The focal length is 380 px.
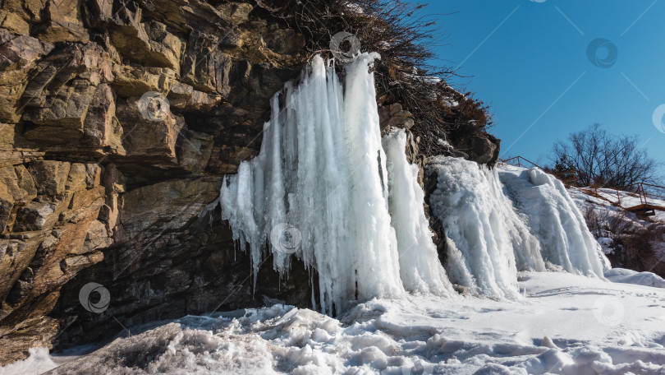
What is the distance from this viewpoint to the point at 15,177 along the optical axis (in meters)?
4.13

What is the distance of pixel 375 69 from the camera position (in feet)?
22.5

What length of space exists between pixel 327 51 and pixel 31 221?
481cm

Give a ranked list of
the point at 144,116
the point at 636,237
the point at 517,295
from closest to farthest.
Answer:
1. the point at 144,116
2. the point at 517,295
3. the point at 636,237

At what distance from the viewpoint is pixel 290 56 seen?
622 centimetres

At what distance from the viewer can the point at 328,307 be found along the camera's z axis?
5113mm

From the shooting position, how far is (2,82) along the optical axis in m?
3.77

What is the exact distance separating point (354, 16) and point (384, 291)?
465cm

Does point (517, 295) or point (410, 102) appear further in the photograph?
point (410, 102)

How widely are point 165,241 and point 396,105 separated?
451 centimetres

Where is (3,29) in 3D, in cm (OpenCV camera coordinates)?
(-326, -157, 372)

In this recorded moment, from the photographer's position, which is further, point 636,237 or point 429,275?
point 636,237

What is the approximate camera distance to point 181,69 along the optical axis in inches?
209

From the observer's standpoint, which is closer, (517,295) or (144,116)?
(144,116)

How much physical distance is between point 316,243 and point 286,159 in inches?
56.0

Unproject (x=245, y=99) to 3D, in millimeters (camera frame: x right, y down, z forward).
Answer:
(-1352, -1365, 5801)

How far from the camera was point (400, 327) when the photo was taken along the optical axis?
3.78m

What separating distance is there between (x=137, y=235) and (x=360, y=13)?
17.0 ft

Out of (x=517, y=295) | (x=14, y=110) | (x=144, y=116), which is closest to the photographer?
(x=14, y=110)

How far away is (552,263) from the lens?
851cm

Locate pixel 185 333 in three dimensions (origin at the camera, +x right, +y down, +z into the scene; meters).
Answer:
(-1.43, 1.41, 3.63)

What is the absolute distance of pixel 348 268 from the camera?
523 centimetres

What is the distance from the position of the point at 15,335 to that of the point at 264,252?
3.27 metres
